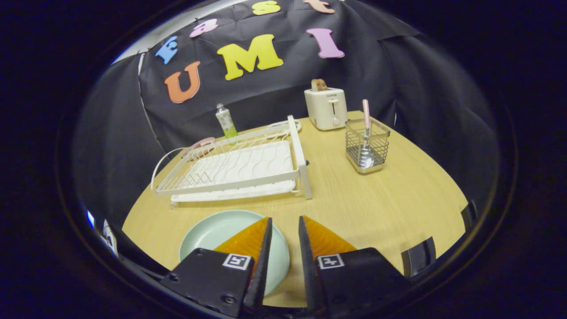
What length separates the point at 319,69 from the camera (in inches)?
24.40

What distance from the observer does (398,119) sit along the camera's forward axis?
2.433ft

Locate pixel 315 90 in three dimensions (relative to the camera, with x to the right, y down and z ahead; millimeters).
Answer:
(101, -306, 451)

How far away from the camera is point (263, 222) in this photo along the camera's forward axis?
0.127 meters

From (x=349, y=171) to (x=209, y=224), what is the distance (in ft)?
1.031

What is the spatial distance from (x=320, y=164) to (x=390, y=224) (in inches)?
9.16

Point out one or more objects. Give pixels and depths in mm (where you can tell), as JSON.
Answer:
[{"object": "wooden table", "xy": [398, 204], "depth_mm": 181}, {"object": "pale green plate", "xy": [212, 237], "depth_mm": 197}, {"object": "cream toaster", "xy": [326, 108], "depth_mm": 451}, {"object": "small green bottle", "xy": [226, 122], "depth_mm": 541}, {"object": "white dish rack", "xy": [239, 170], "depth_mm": 376}, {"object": "spoon", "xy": [366, 116]}]

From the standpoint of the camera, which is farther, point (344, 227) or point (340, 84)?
point (340, 84)

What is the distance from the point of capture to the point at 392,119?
0.777m

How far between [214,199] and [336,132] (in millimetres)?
469

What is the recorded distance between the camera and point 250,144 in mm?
538

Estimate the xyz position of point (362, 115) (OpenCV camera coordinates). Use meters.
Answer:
(0.396, -0.287, 0.641)

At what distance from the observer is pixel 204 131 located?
0.804 m

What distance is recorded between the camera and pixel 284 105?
0.756m

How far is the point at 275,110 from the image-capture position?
30.39 inches

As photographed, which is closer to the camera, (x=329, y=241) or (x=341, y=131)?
(x=329, y=241)

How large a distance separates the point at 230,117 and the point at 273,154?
31.1 centimetres

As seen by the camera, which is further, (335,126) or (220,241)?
(335,126)
